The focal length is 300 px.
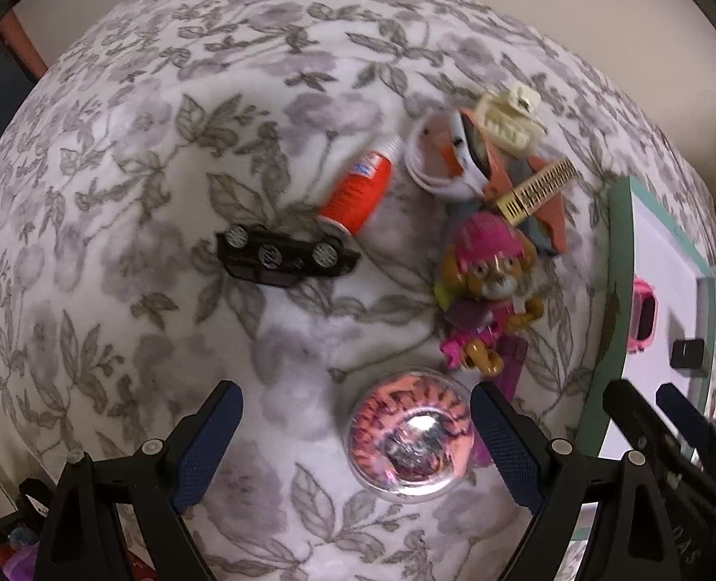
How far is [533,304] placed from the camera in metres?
0.140

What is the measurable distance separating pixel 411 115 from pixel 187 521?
0.320 m

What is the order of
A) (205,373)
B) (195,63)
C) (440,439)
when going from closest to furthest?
(440,439) < (205,373) < (195,63)

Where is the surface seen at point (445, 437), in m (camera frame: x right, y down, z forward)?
(0.042, 0.070, 0.130)

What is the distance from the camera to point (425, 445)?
131 mm

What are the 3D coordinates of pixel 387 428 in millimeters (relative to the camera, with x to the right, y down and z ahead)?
(14, 65, 132)

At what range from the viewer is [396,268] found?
17.0 cm

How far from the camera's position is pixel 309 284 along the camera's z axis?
0.542 ft

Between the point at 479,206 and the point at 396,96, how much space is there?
11.0 cm

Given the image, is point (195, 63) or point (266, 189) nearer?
point (266, 189)

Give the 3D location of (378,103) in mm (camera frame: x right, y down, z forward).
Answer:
(15, -136, 191)

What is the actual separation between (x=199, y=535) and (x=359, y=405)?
150 millimetres

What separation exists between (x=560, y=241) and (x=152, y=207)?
10.61 inches

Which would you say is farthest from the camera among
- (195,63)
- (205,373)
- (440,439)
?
(195,63)

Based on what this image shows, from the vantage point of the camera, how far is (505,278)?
0.402ft

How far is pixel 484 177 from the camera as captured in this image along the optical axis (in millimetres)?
148

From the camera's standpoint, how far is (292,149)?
179 mm

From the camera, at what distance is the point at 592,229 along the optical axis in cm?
18.8

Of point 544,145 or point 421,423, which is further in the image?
point 544,145

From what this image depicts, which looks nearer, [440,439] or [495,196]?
[440,439]

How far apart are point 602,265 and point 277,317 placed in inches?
9.53

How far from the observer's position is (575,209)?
7.45 inches

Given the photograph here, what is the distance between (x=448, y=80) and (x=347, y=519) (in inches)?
12.82
